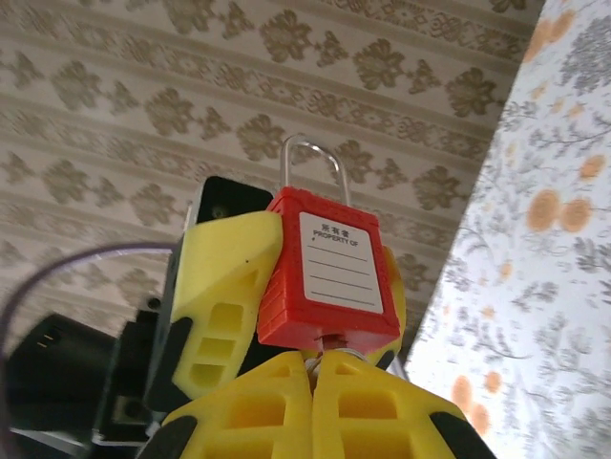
Looking at this photo, what's the depth of the spot at (270, 266)? Reply in plain English.
10.5 cm or so.

Between the spot at (501, 181) and the spot at (402, 170), how far is it? Reply in plain English.
Around 16.1 cm, point to point.

What's the straight distance from the spot at (102, 310) over to the spot at (270, 266)? Reply in plain English.
That's roughly 61.7 cm.

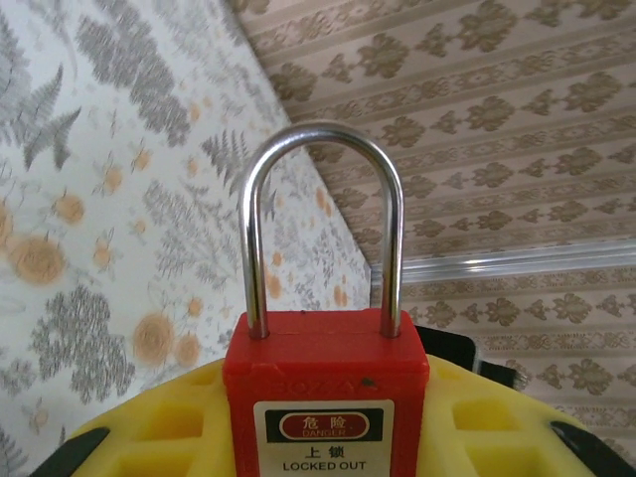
Looking at this photo, what's the depth of the spot at (102, 337)? Reply in plain English.
26.2 cm or so.

Between the spot at (102, 337) and the spot at (298, 233), how far is it? Reply in plain English.
Around 35.5 cm, point to point.

What's the straight distance from the spot at (10, 309) over to the spot at (77, 353)? Reply in plain English.
That's roughly 4.9 cm.

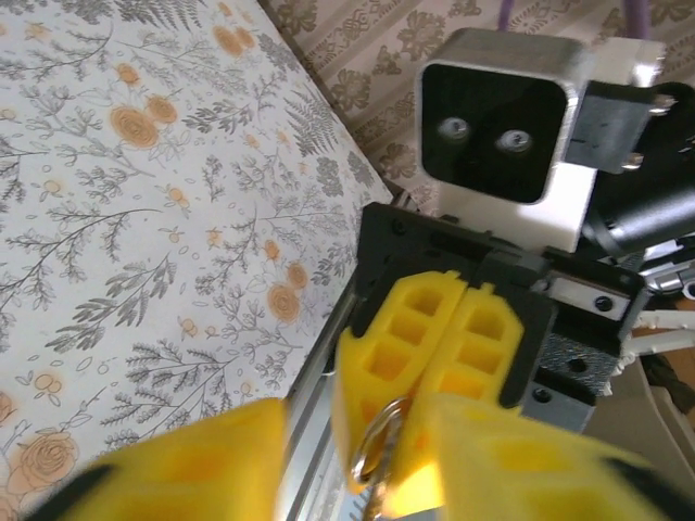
Looking at this photo, what's the depth of the spot at (235, 148)? Reply in plain English.
44.6 cm or so.

Between the spot at (474, 452) and the spot at (290, 328), how far is it? Reply in plain English.
Around 35.3 cm, point to point.

What's the straight distance from the spot at (247, 484) over to the spot at (25, 295)? Reply in plain English.
That's roughly 25.7 cm.

